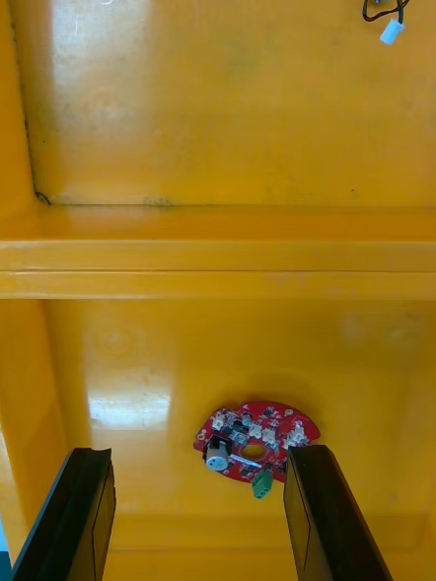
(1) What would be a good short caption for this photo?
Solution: Gripper reaching for a circuit board
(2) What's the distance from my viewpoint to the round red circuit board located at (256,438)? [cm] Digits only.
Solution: 28.8
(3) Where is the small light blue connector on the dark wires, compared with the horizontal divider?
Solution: Above the divider, in the upper compartment
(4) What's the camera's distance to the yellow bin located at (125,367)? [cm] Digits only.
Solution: 27.4
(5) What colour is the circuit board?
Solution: The circuit board is red.
